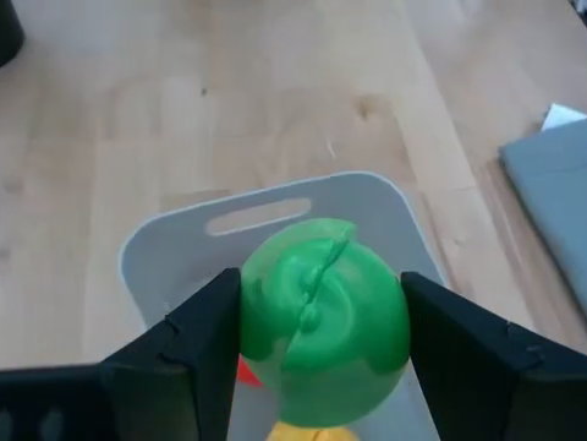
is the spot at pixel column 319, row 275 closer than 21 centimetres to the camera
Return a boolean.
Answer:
true
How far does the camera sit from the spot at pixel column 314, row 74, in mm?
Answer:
Maybe 335 millimetres.
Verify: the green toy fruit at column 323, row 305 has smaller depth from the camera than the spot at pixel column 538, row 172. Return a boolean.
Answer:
true
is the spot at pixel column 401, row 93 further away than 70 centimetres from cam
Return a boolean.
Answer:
false
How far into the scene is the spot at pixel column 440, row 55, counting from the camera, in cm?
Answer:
I'd say 35.8 centimetres.
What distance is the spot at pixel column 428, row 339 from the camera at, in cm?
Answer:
The depth is 9.2 centimetres.
